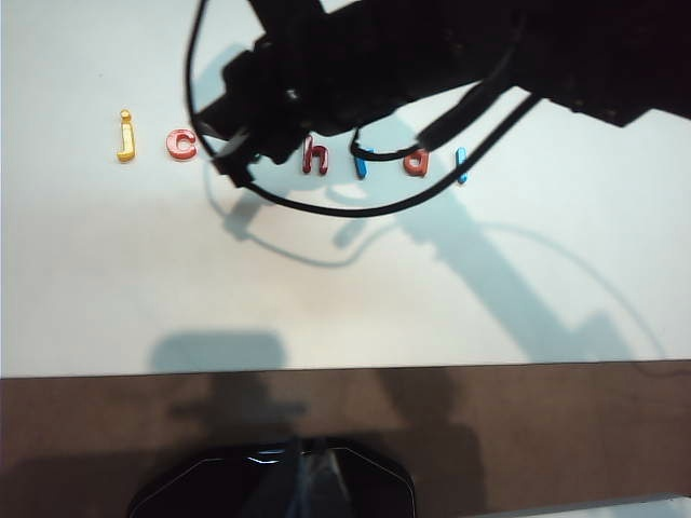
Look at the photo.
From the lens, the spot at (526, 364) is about 40.0 cm away.
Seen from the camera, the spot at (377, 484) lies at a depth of 101.6 cm.
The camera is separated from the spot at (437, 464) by 111.3 cm.
